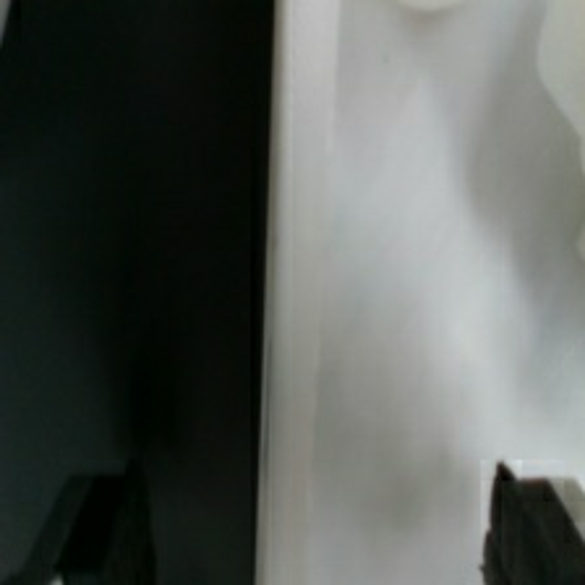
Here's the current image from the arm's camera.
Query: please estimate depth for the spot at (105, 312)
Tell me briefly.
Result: 0.085 meters from the camera.
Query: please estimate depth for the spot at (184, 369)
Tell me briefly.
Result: 0.088 meters from the camera.
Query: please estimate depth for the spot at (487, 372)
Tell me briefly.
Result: 0.093 meters from the camera.
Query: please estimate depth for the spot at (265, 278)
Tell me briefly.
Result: 0.086 meters from the camera.
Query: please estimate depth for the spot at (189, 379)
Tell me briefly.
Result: 0.089 meters from the camera.
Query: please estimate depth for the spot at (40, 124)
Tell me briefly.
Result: 0.078 meters from the camera.
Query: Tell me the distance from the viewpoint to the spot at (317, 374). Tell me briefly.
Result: 0.090 meters or so.
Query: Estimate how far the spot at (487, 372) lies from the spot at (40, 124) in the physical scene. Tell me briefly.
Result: 0.096 meters
